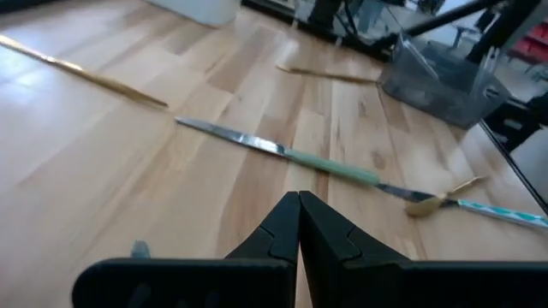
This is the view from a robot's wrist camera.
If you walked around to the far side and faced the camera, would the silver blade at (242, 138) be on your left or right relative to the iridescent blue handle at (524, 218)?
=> right
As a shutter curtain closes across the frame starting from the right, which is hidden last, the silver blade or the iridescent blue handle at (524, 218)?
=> the silver blade
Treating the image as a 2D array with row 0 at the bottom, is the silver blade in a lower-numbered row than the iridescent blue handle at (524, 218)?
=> no
